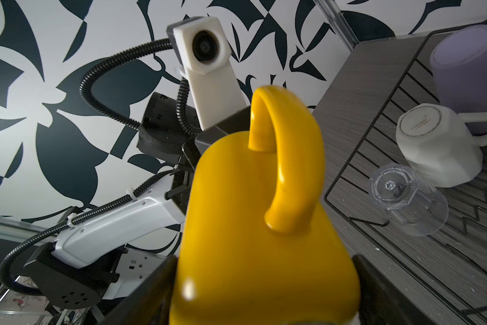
- Suppose a robot must pull the lilac tumbler, not push it, so it ends up further off-centre in the image. Which side of the lilac tumbler should the gripper hold, right or left?
[a] right
[b] left
- [a] right
- Would you need to subtract from the white mug's x-coordinate to reach the centre's x?
[a] no
[b] yes
- [b] yes
